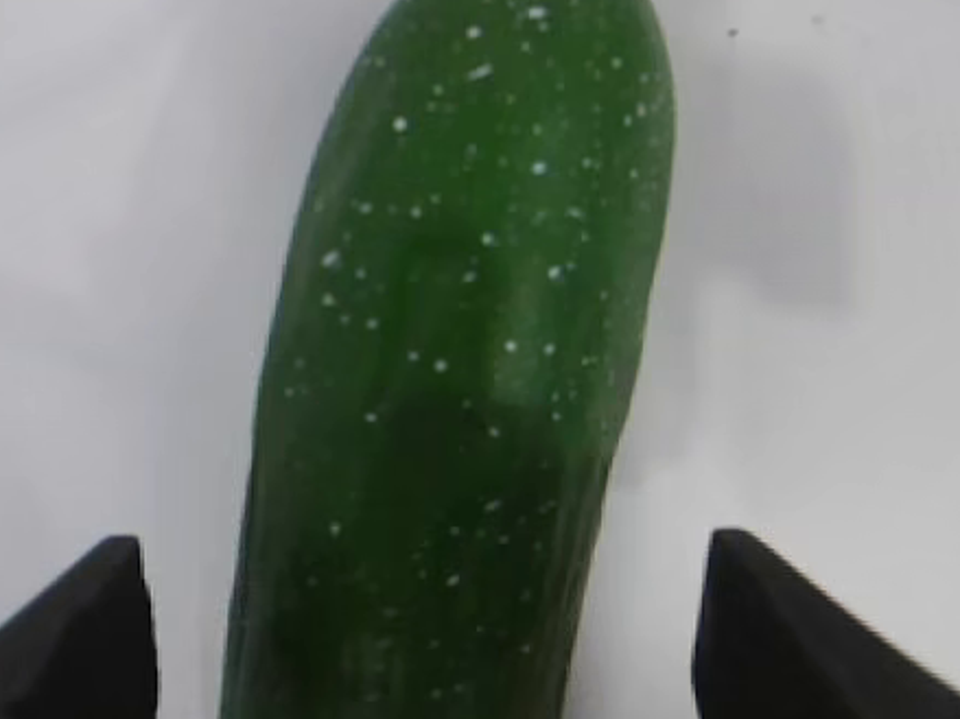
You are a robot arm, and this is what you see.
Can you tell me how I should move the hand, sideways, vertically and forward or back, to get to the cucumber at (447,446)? Head 0.003 m to the right, 0.018 m up and 0.004 m forward.
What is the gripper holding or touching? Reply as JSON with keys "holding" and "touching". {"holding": null, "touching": null}
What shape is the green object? Long with a rounded end
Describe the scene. A dark green cucumber-like object with small pale specks lies on a plain, pale surface. Two dark gripper fingers show at the lower left and lower right corners. The view is close up and somewhat blurry.
